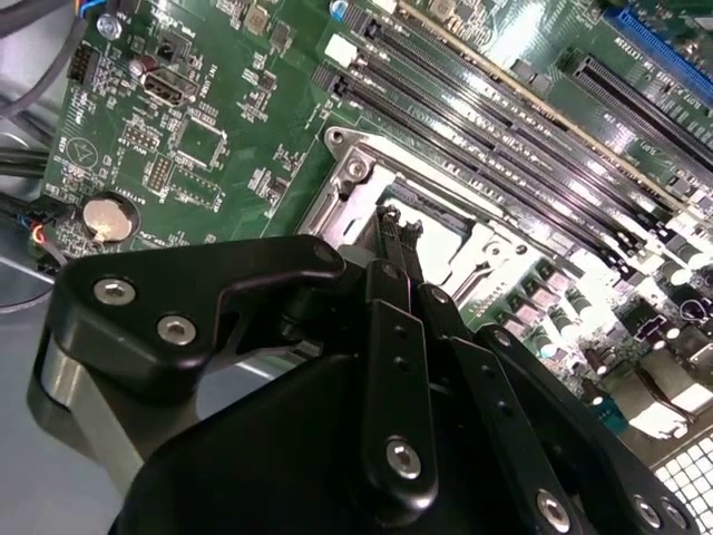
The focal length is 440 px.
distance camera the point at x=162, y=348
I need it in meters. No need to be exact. Depth: 0.07 meters.
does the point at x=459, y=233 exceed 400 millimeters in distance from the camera no
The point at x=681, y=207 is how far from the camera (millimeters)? It's about 167 millimeters away.
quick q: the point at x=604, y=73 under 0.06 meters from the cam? no
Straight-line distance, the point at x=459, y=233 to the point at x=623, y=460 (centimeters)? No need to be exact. Just about 11 centimeters.
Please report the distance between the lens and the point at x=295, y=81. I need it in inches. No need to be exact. Approximately 6 inches.
